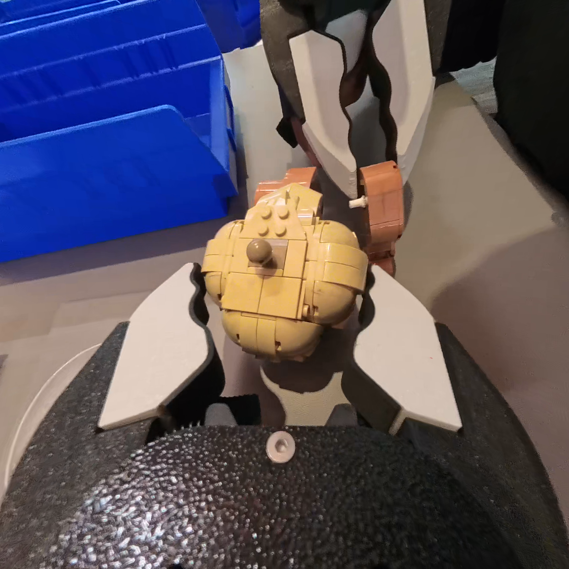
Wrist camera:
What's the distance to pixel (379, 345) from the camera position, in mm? That's 76 millimeters.
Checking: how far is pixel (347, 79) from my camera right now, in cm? Looks like 16.7 centimeters.
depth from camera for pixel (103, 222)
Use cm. 21.0 centimeters.
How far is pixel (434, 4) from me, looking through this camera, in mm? The camera is 119 millimeters from pixel (434, 4).
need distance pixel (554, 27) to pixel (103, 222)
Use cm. Somewhere around 37.7 centimeters.
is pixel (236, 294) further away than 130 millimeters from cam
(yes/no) no
